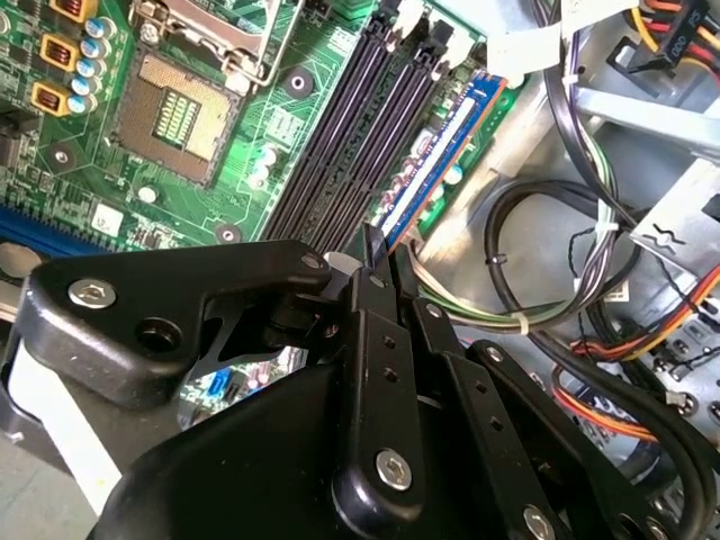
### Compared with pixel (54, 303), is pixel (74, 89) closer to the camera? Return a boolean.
false

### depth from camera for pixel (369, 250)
14.3 cm

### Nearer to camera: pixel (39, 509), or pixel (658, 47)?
pixel (658, 47)

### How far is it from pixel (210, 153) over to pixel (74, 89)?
5.3 cm

